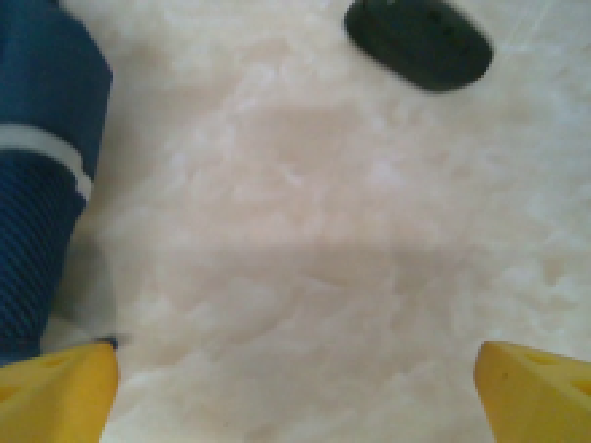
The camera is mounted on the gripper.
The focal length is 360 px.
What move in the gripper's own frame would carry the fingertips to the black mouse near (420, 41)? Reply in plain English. About 2.9 inches to the right, 3.1 inches up and 6.8 inches forward.
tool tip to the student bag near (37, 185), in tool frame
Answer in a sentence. Move the gripper 3.9 inches to the left, 1.1 inches up and 2.4 inches forward.
